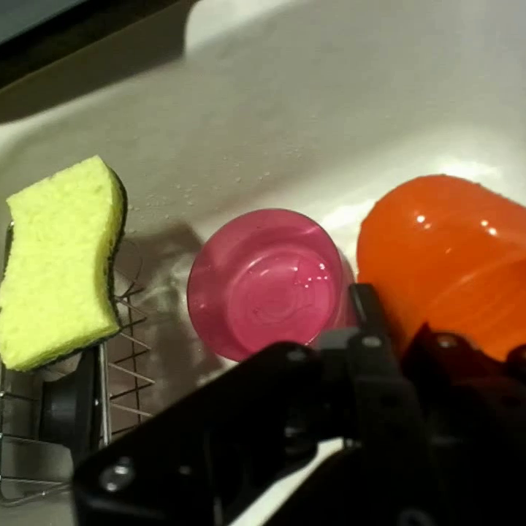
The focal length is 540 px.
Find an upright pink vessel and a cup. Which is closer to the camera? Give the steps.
Upright pink vessel: at (267, 285), depth ≈ 43.9 cm
Cup: at (457, 248), depth ≈ 14.7 cm
Comparison: 14.7 < 43.9
Answer: cup
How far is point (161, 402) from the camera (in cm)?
42.0
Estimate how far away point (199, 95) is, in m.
0.365
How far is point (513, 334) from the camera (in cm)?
18.1
